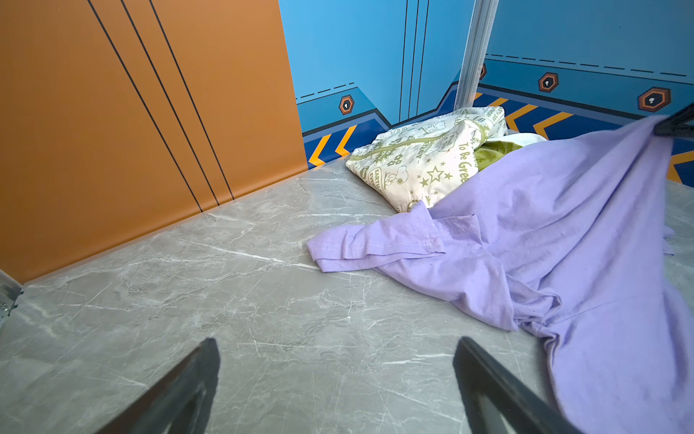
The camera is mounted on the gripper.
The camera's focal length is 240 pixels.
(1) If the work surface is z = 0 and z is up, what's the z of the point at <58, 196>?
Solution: 4.0 inches
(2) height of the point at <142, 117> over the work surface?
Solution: 7.3 inches
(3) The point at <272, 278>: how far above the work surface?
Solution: 0.0 inches
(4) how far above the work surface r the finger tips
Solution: 8.5 inches
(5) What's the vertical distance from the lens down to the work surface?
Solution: 12.4 inches
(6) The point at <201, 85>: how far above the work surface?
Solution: 8.3 inches
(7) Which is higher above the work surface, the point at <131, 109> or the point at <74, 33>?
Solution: The point at <74, 33>
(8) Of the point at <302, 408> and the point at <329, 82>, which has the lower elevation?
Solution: The point at <302, 408>
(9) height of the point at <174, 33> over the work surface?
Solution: 11.3 inches
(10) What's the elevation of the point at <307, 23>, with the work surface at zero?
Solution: 10.8 inches
